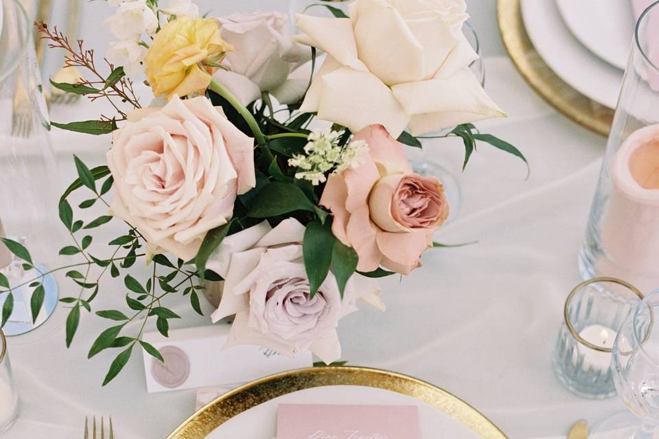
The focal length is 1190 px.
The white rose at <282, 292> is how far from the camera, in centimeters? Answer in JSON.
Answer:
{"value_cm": 58.9}
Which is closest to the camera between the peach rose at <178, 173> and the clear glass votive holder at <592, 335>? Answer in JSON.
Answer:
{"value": "peach rose"}
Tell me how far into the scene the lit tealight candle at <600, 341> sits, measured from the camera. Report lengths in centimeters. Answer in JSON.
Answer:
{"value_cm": 74.9}
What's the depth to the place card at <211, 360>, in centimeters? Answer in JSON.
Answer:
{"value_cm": 71.6}
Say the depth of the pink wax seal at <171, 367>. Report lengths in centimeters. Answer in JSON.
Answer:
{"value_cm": 71.6}
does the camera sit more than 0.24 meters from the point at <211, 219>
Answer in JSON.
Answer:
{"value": true}
